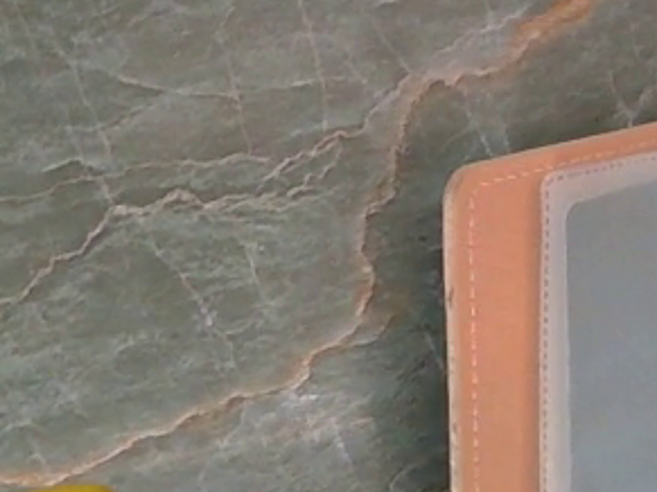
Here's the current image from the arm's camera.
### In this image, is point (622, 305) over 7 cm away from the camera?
Yep.

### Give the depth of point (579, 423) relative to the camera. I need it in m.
0.155 m.

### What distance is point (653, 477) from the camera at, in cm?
16.8 cm.

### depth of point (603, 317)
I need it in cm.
15.2 cm.

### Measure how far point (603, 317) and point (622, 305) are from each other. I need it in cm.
0.4 cm.

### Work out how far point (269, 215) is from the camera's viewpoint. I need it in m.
0.150 m.

